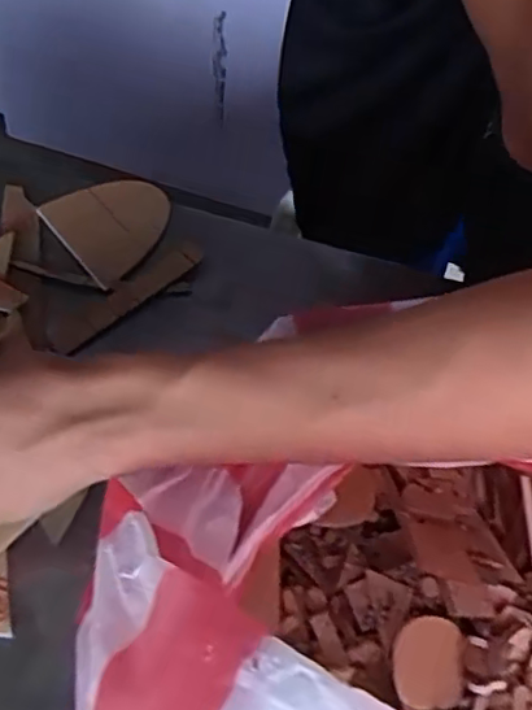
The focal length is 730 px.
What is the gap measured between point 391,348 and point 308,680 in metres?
0.114

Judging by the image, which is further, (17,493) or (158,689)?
(17,493)

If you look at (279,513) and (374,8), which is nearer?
(279,513)

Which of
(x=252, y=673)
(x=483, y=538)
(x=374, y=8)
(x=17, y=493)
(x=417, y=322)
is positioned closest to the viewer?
(x=252, y=673)

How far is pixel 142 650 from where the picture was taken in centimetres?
23.7

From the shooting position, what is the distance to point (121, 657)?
241 millimetres

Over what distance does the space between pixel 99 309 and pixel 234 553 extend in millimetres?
173

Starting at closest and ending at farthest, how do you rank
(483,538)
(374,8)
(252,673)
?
1. (252,673)
2. (483,538)
3. (374,8)

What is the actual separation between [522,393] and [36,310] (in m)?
0.278

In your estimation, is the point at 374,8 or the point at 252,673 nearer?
the point at 252,673

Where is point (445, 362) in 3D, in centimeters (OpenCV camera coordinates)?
(6.0, 0.1, 26.2)

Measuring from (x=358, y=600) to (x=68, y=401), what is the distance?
0.472 ft

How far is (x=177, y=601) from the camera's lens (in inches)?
9.40

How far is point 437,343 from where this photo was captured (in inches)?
10.41

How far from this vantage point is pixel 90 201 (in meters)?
0.473

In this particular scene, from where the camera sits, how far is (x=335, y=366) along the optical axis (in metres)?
0.270

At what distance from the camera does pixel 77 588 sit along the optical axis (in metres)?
0.354

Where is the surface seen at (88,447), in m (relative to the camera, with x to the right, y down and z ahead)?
(-0.073, 0.037, 0.300)

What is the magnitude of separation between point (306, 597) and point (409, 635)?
4.4 centimetres

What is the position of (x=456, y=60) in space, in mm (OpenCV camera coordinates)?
(122, -191, 471)

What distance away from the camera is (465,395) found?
0.850 ft

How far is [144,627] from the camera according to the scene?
9.67 inches

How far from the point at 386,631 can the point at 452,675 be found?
0.028 meters
